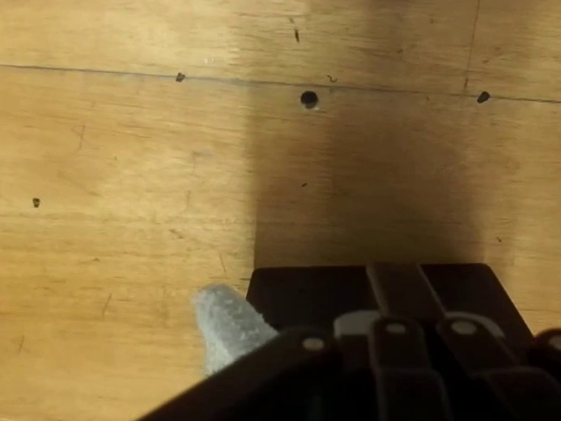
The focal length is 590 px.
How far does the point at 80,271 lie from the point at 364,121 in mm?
191

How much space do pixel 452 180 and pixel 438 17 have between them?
86 millimetres

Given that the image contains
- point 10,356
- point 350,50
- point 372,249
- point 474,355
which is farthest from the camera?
point 10,356

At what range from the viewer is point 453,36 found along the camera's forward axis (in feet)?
0.983

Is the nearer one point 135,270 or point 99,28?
point 99,28

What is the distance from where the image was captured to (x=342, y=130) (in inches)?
12.58

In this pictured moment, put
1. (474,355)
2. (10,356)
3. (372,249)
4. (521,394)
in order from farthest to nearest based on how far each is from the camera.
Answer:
(10,356), (372,249), (474,355), (521,394)

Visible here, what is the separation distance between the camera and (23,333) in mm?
378

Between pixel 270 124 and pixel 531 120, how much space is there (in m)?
0.137

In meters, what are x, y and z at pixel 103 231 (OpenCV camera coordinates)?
(-0.104, 0.013, 0.350)

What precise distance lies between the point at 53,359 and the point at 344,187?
219 mm

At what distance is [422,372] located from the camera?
10.3 cm

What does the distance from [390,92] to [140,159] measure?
14.1 centimetres

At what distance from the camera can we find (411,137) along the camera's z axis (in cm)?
31.8

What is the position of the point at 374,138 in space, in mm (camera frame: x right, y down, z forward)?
(51, -39, 320)

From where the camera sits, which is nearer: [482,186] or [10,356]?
[482,186]

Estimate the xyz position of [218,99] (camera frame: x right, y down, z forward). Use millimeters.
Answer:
(-33, -59, 319)

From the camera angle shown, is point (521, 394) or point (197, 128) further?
point (197, 128)

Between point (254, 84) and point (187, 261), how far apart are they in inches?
4.39

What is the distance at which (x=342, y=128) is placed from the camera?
319 millimetres

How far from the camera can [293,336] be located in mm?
121

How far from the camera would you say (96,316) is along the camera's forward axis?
1.211 ft

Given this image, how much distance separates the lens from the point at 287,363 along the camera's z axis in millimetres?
112
